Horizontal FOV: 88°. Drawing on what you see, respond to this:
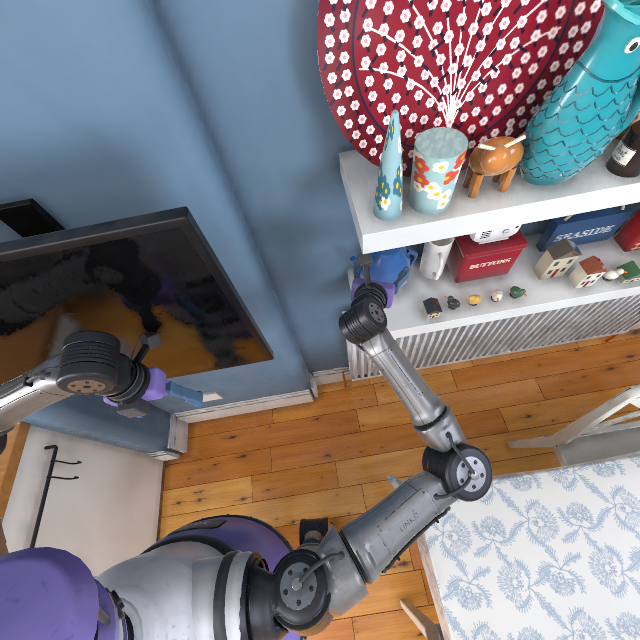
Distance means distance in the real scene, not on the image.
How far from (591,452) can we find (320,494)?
1168 millimetres

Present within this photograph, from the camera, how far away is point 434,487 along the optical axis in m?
0.573

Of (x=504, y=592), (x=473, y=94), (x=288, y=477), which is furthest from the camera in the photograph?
(x=288, y=477)

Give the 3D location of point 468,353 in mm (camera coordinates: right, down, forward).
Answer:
(732, 165, 1638)

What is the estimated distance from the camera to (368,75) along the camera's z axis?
518mm

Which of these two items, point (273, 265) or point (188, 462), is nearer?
point (273, 265)

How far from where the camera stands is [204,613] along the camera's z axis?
18.91 inches

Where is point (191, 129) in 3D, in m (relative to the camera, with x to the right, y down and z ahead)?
(-0.221, -0.328, 0.573)

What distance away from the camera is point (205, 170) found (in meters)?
0.633

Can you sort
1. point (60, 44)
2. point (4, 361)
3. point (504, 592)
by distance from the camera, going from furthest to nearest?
point (504, 592) > point (4, 361) > point (60, 44)

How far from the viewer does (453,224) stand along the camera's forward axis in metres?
0.608

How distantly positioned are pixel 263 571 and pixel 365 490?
127.6cm

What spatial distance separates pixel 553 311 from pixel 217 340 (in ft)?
4.478

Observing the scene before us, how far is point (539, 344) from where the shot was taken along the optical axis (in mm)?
1667

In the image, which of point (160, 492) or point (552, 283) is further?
point (160, 492)

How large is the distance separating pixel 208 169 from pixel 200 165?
2.0 cm

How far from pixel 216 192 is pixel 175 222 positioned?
12.85 inches

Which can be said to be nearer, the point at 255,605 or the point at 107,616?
the point at 107,616

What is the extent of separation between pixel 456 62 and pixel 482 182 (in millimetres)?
203

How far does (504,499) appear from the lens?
0.941m

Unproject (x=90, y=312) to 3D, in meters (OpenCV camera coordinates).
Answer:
(-0.354, -0.012, 0.512)

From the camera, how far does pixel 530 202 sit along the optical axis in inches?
23.30

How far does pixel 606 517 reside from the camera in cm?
89.4
